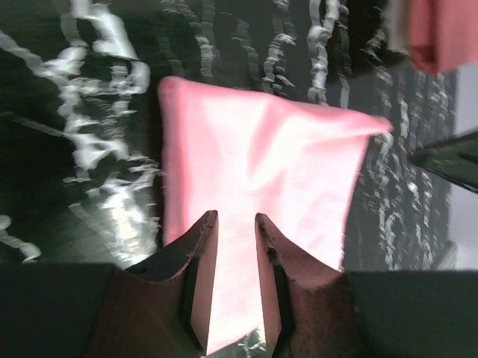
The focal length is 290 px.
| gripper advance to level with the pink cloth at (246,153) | 0.079 m |
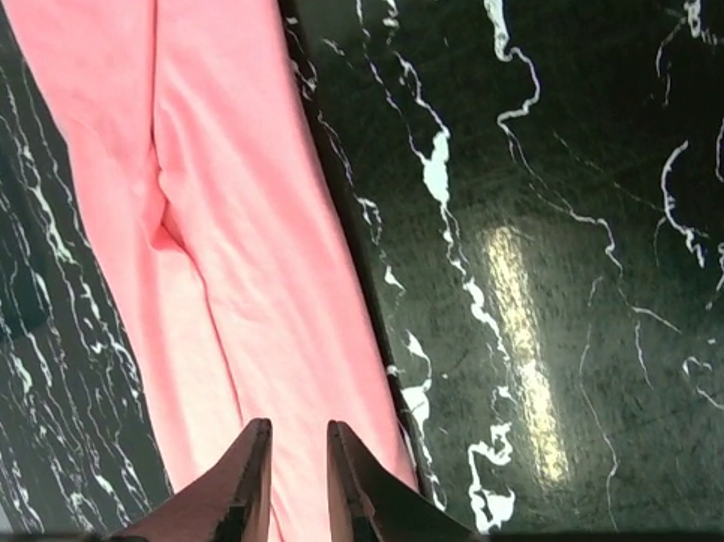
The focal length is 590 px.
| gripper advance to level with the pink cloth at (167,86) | 0.229 m |
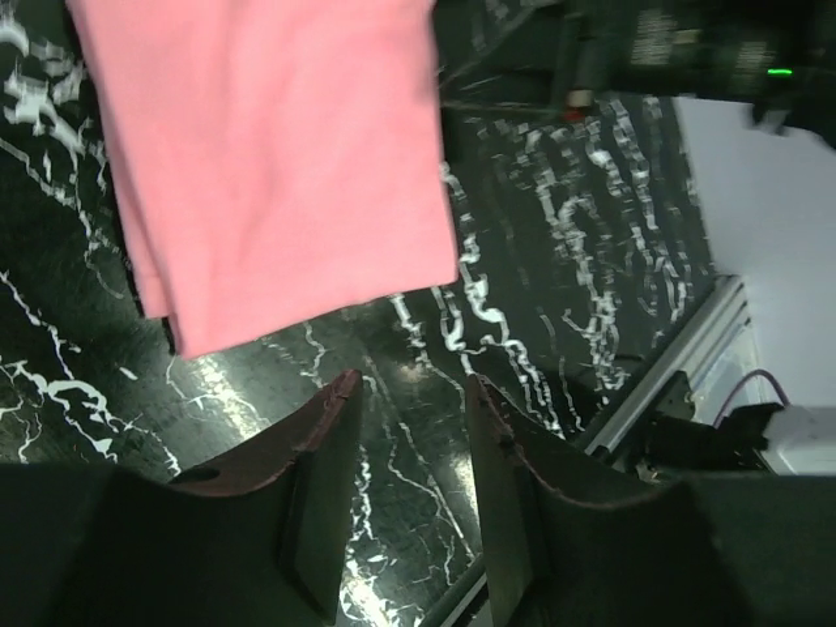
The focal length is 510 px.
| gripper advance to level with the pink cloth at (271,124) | 0.188 m |
